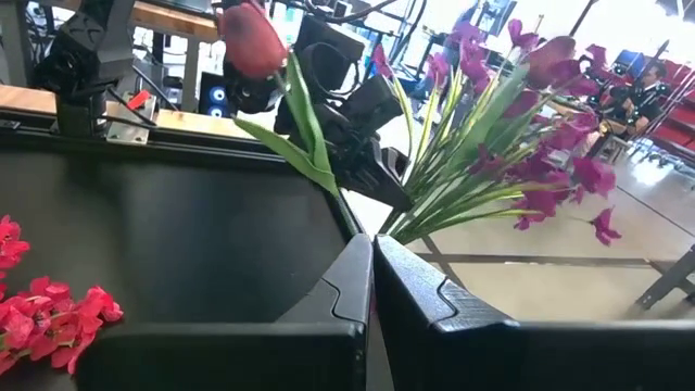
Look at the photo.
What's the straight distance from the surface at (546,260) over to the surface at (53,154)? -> roughly 2574 millimetres
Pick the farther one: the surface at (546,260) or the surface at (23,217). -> the surface at (546,260)
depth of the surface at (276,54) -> roughly 375 millimetres
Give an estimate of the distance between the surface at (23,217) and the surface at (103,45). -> roughly 219 millimetres
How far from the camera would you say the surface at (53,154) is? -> roughly 470 millimetres
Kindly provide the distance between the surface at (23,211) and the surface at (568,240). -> roughly 3045 millimetres
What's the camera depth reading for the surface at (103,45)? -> roughly 426 millimetres
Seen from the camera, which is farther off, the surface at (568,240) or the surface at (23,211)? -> the surface at (568,240)
